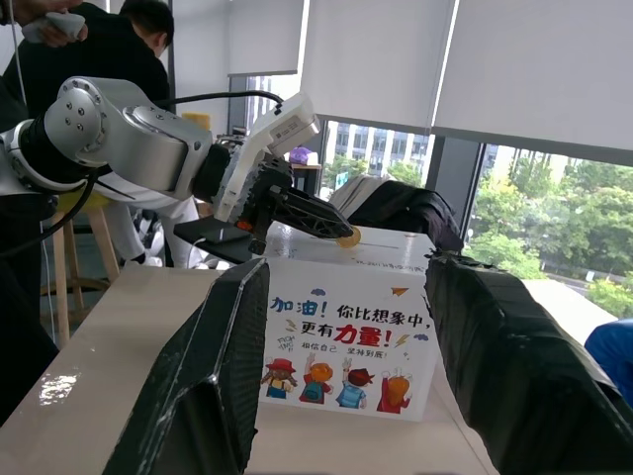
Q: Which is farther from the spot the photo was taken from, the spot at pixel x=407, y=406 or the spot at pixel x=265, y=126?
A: the spot at pixel x=407, y=406
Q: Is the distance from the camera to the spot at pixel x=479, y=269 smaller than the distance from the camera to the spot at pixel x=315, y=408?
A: yes
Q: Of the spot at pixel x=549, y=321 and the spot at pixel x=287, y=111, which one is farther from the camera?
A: the spot at pixel x=287, y=111
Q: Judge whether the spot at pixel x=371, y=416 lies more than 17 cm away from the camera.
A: yes
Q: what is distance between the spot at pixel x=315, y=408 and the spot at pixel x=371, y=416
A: 5.2 cm
